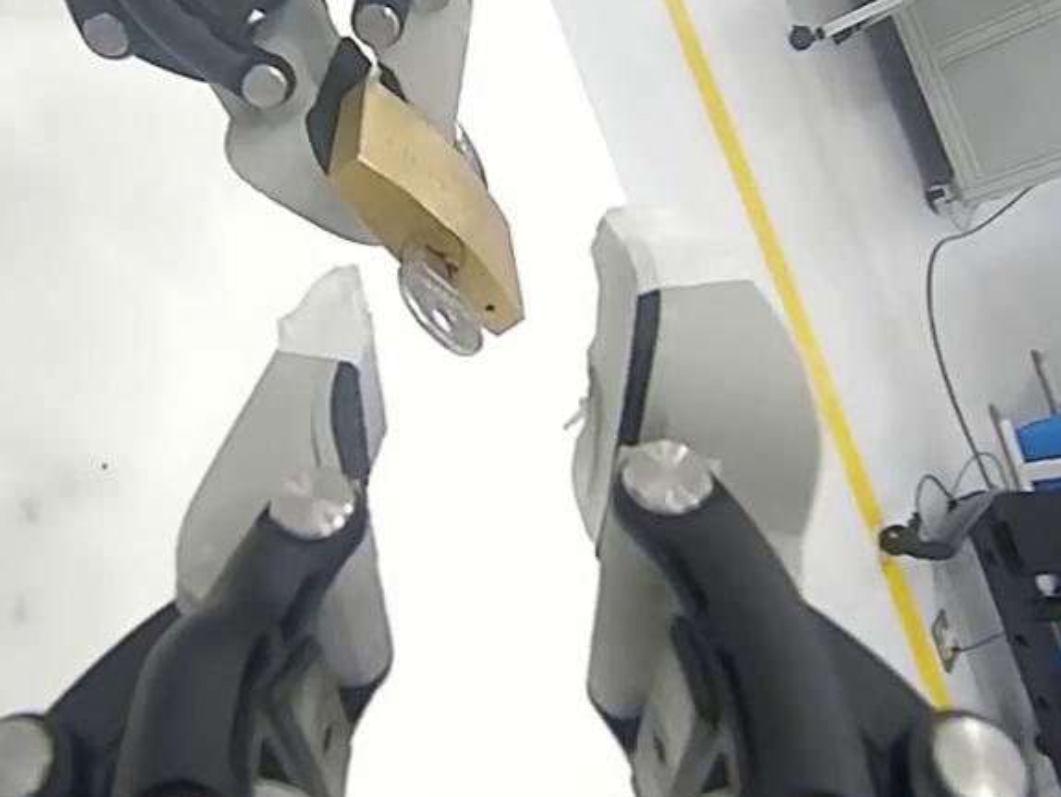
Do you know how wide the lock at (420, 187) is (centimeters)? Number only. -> 2.4
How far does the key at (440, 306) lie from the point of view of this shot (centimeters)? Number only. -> 17.8
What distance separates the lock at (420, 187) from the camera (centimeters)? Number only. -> 16.0
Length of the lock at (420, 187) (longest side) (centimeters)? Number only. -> 5.0
